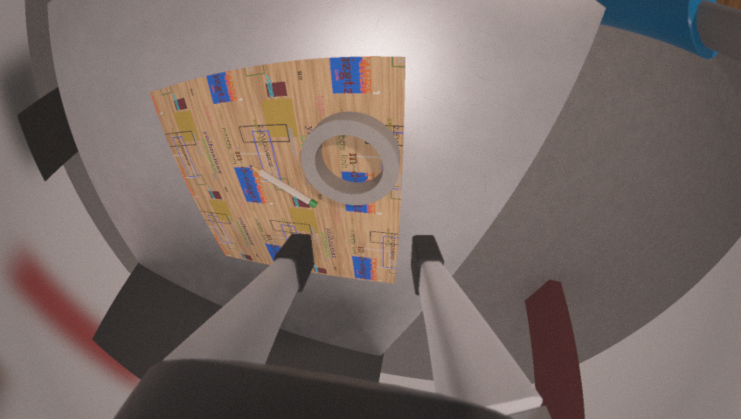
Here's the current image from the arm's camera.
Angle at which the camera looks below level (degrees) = 47°
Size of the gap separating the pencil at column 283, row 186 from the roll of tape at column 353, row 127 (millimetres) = 37 millimeters
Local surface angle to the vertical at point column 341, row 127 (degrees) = 90°
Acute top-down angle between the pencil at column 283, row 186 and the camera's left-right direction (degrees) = 33°
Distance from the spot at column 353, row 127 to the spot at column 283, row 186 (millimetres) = 142 millimeters
